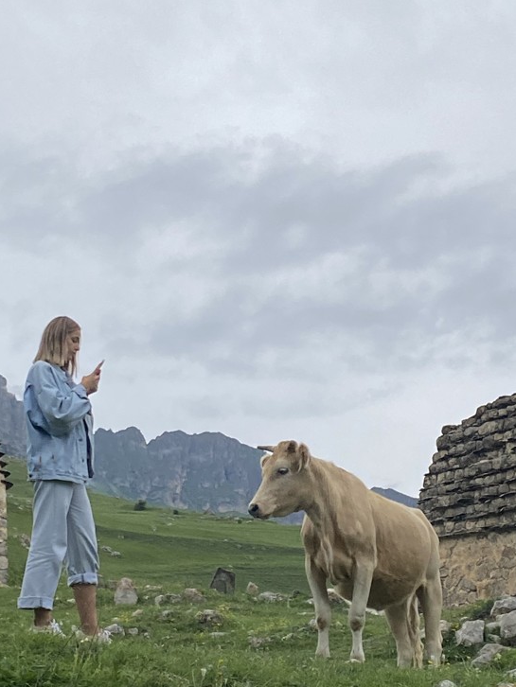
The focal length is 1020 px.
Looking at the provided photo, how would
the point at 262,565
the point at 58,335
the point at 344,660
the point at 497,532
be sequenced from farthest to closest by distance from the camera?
the point at 262,565
the point at 497,532
the point at 344,660
the point at 58,335

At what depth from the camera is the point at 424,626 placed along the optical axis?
1530cm

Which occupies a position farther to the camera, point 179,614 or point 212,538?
point 212,538

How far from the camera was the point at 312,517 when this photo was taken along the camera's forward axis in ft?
42.6

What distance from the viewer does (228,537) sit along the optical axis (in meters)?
55.8

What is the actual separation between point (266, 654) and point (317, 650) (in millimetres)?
642

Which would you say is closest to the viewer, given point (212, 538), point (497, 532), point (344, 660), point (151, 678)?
point (151, 678)

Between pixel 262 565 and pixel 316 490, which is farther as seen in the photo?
pixel 262 565

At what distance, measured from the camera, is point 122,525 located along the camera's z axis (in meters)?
56.2

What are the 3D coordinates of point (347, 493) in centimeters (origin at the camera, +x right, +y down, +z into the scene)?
(118, 198, 1340)

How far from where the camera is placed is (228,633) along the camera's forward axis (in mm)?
15837

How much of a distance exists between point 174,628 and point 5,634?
815cm

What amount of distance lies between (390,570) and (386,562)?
0.40 ft

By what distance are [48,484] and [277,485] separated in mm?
3918

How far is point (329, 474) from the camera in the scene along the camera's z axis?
1335 centimetres

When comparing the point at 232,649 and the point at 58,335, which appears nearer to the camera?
the point at 58,335

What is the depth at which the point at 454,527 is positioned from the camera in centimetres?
2320

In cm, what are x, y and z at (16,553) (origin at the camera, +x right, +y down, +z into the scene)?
(-822, 715, 3460)

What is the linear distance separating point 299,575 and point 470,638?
22274 millimetres

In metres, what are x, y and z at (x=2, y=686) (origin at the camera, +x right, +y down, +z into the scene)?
(-1.76, 2.36, 6.95)

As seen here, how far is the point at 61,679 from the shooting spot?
23.9ft

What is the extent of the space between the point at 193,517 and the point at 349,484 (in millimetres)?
63482

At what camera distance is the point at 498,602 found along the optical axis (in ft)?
57.7
